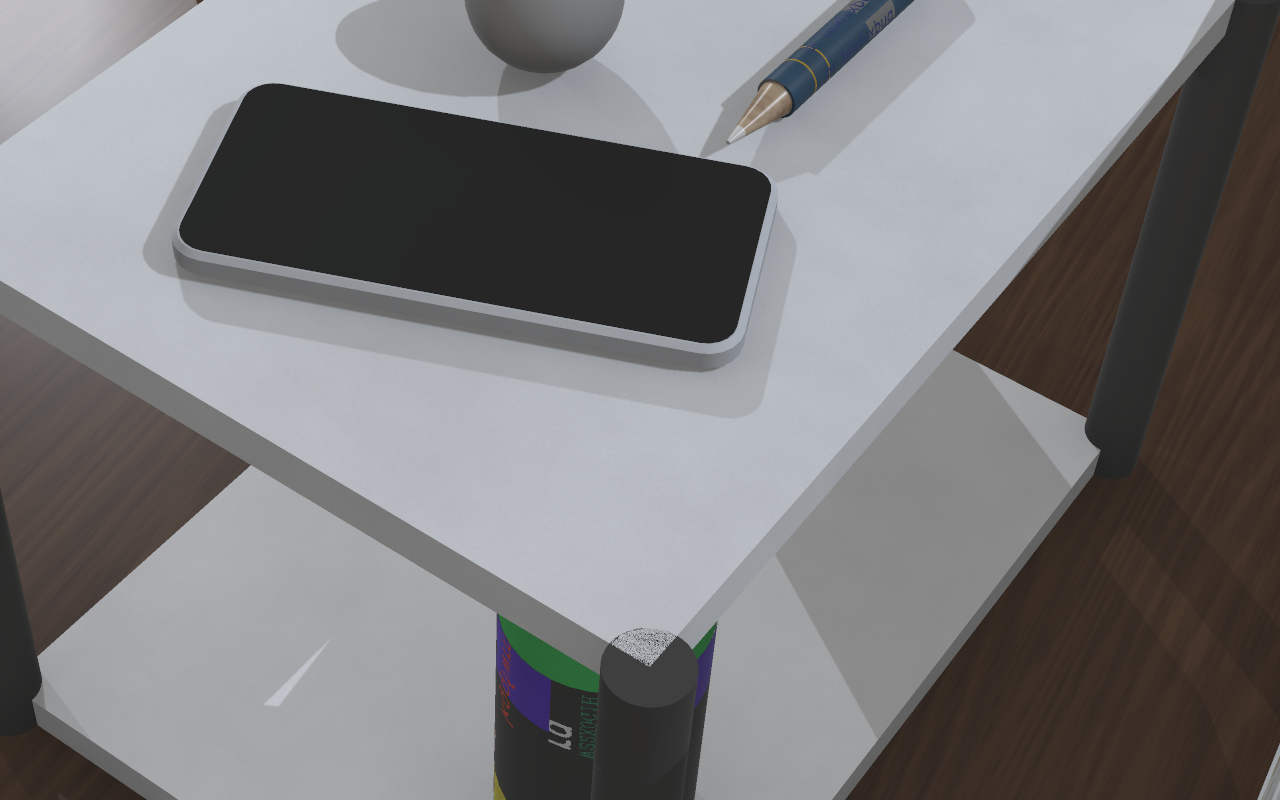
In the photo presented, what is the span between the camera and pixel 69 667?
733 millimetres

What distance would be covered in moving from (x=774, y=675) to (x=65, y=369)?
280mm

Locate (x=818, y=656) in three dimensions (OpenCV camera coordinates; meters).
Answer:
(0.057, 0.082, 0.752)

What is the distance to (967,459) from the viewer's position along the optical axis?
0.813 m

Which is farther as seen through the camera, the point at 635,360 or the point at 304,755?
the point at 304,755

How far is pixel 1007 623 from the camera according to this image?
782mm

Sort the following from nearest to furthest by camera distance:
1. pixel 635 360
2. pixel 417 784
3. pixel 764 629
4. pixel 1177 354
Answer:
pixel 635 360 → pixel 417 784 → pixel 764 629 → pixel 1177 354

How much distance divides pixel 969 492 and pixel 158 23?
1.310 ft

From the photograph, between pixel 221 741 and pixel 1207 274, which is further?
pixel 1207 274

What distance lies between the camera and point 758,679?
745 mm

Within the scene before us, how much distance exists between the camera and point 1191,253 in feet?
2.458

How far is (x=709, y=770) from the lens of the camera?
72.0cm

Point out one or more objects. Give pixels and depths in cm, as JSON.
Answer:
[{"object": "phone", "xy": [482, 224], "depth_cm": 58.3}]

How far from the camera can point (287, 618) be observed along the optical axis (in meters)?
0.751

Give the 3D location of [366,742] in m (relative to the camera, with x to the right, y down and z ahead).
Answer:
(-0.084, 0.105, 0.720)

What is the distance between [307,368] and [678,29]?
16.2 cm

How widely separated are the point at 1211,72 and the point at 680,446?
24.4cm

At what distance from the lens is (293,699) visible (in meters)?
0.730
